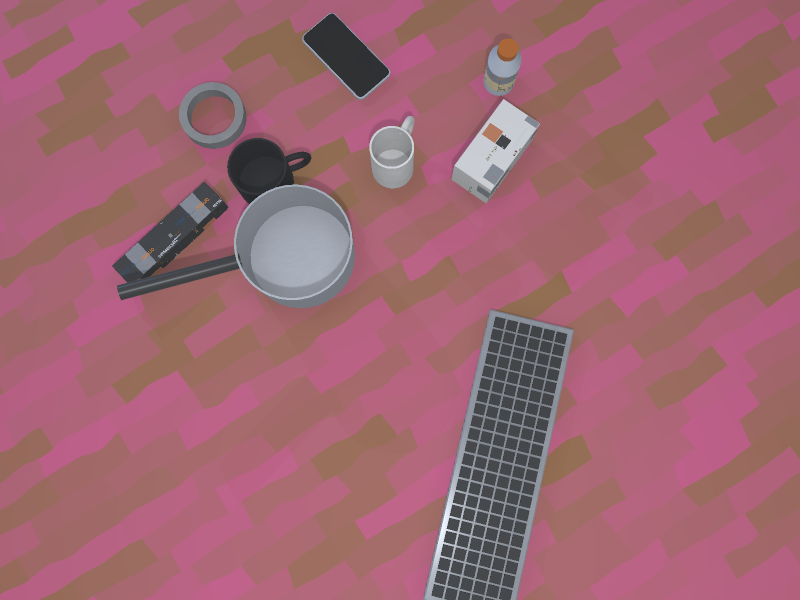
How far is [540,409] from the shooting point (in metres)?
1.11

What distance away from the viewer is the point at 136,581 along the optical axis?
1093 mm

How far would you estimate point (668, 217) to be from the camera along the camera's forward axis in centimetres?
117.5

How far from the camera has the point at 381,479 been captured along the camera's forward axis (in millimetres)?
1114

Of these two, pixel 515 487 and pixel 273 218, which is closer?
pixel 515 487

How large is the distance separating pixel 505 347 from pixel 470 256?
0.15 meters

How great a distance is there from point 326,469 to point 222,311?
289 mm

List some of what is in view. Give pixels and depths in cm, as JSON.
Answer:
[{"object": "bottle", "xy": [502, 67], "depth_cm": 112.4}]

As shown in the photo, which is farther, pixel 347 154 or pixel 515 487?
pixel 347 154

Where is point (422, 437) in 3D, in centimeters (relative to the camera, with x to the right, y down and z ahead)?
(3.4, 20.6, 112.3)

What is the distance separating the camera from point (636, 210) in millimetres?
1177

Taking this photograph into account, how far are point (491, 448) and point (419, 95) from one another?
0.57m

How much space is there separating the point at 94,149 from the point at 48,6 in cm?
26.3

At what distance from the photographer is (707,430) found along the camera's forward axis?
1.12 m

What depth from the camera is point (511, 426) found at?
1.11m

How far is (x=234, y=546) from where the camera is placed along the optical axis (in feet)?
3.61

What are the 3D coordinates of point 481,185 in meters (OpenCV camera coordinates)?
(0.122, -0.171, 1.119)
